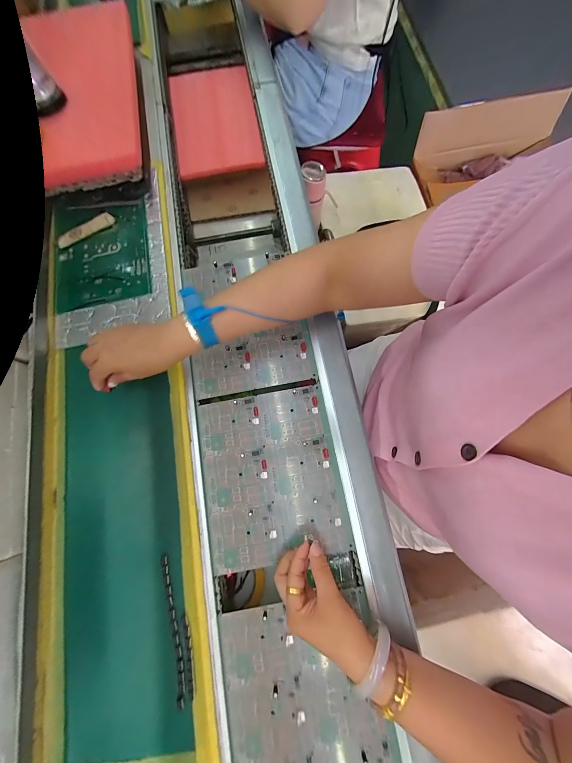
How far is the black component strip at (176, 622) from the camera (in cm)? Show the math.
Endpoints: (166, 553), (183, 709)
Actual span ≈ 18.4 cm
Apparent span = √((183 - 166)² + (709 - 553)²) = 157 px
Focal length ≈ 280 px
Distance = focal length × actual span / apparent span = 280 × 18.4 / 157 = 32.8 cm
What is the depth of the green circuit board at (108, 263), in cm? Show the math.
Endpoints: (92, 208), (92, 307)
Actual span ≈ 15.8 cm
Apparent span = 307 - 208 = 99 px
Distance = focal length × actual span / apparent span = 280 × 15.8 / 99 = 44.7 cm
